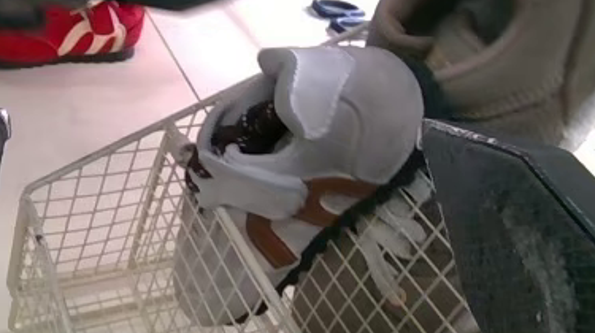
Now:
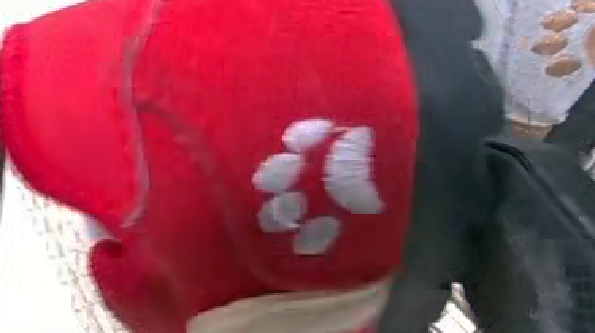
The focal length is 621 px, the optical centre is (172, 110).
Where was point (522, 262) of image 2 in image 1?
on the gripper
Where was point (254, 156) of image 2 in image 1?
out of view
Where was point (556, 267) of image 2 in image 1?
on the gripper
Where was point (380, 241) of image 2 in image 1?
out of view
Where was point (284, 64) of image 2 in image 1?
out of view
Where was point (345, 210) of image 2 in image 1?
out of view
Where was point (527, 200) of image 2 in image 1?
on the gripper
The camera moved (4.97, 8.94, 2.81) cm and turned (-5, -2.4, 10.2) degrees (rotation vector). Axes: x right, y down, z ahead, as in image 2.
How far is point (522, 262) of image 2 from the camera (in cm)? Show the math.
In image 1: it moves with the camera, so can't triangulate
Estimated depth: about 7.9 cm
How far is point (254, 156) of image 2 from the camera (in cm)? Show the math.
In image 1: out of view, so can't triangulate
Estimated depth: about 7.6 cm
